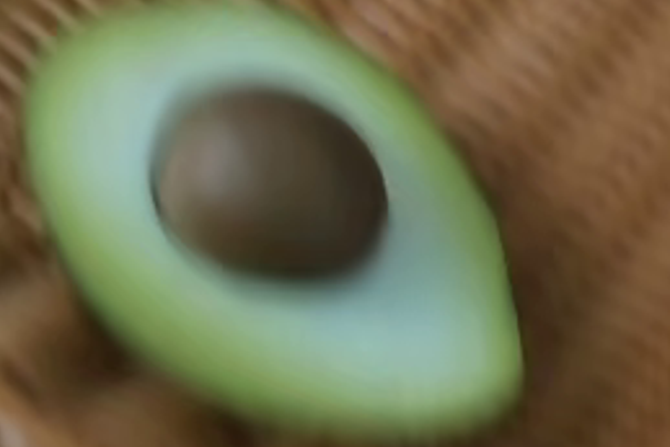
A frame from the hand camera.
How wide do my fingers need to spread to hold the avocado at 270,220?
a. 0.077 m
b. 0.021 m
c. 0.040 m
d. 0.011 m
a
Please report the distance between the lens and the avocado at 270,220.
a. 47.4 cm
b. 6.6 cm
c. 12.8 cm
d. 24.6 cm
d
